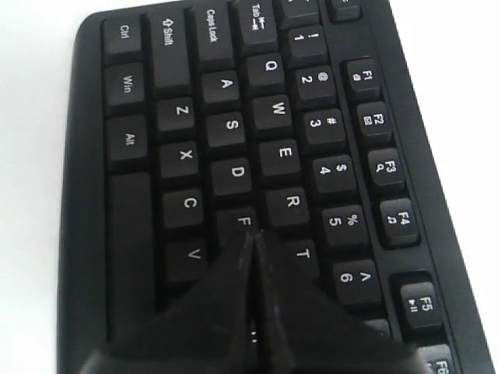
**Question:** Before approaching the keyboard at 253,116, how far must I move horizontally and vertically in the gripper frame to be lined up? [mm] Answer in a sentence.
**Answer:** Move the gripper 1 millimetre to the right and 41 millimetres up.

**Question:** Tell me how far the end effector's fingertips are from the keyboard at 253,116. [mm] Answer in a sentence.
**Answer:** I estimate 62 millimetres.

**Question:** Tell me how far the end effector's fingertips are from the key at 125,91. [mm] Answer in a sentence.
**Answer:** I estimate 91 millimetres.

